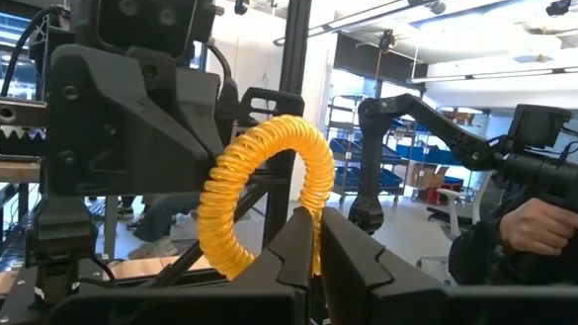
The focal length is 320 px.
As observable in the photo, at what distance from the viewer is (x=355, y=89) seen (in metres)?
4.828

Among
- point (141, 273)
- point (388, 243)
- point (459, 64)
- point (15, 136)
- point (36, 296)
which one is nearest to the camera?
point (15, 136)

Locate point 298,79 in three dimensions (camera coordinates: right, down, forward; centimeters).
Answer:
(1.9, -15.8, 61.2)

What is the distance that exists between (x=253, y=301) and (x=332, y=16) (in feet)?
13.053

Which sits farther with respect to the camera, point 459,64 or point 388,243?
point 459,64

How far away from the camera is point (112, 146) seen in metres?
0.128

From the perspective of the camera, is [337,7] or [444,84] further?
[444,84]

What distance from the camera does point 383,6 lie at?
3.018 metres

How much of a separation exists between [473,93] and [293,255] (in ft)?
18.165

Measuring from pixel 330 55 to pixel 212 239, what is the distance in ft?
14.716

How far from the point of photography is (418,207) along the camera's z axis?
16.227 ft

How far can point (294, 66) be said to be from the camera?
604 mm

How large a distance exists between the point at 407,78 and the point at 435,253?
285.5 cm

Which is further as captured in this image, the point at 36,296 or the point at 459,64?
the point at 459,64

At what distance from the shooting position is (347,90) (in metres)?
4.790

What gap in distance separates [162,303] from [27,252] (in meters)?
0.557

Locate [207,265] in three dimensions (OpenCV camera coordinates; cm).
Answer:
(-17.5, 22.2, 68.5)

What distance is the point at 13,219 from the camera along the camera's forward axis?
88.44 inches

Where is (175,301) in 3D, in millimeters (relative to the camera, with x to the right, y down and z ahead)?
(-12, 15, 34)

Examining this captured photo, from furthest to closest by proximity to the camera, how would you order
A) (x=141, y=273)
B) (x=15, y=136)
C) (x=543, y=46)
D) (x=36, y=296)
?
(x=543, y=46), (x=141, y=273), (x=36, y=296), (x=15, y=136)

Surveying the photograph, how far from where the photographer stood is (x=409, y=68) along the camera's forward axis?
504.5 cm

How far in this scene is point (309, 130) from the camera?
3.87 inches

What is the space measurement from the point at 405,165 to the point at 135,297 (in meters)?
5.122
